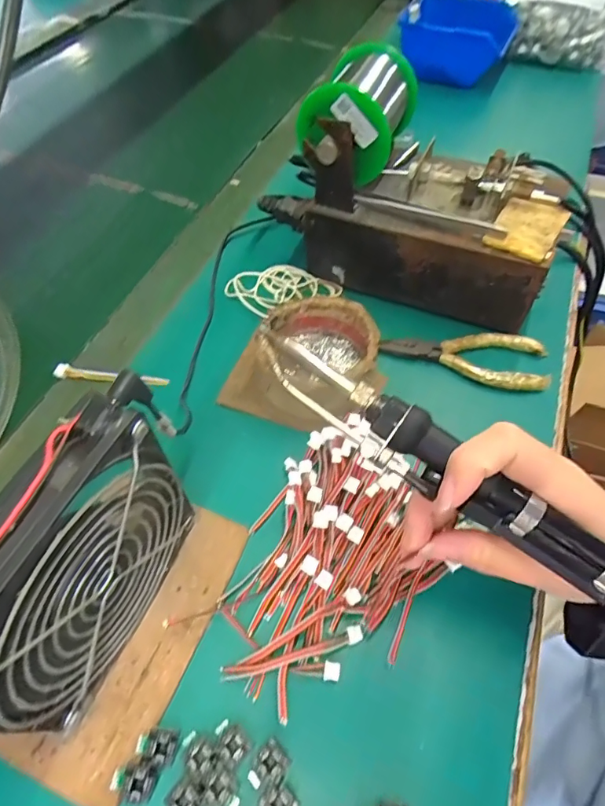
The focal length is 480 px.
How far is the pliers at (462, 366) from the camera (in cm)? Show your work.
Opposite edges: (381, 340), (540, 357)
Physical size across the line of sight ≈ 11.9 cm
Apparent size = √((540 − 381)² + (357 − 340)²) = 160 px
Depth = focal length × physical size / apparent size = 480 × 11.9 / 160 = 35.7 cm
